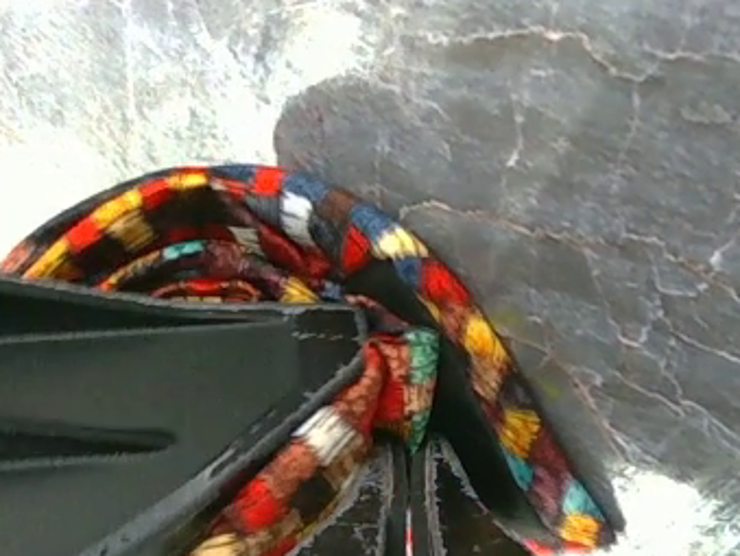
What's the distance to the spot at (625, 168) from the camera position (inches)? Answer in a sentence. Answer: From where the picture was taken, the spot at (625, 168) is about 3.8 inches away.
i need the depth for the spot at (738, 373)
Answer in inches. Answer in a sentence. Answer: Seen from the camera, the spot at (738, 373) lies at a depth of 3.9 inches.
which is deeper the spot at (693, 16) or the spot at (304, 295)
Answer in a sentence. Answer: Given the spot at (693, 16) and the spot at (304, 295), the farther one from the lens is the spot at (304, 295).
Please verify whether the lens is less than 8 inches from the spot at (727, 319). Answer: Yes
i need the depth for the spot at (566, 59)
Answer in inches. Answer in a sentence. Answer: Measured from the camera, the spot at (566, 59) is 3.7 inches away.
What distance separates the spot at (730, 402) from the camera (inches)? Answer in a sentence. Answer: The photo places the spot at (730, 402) at a depth of 4.0 inches.
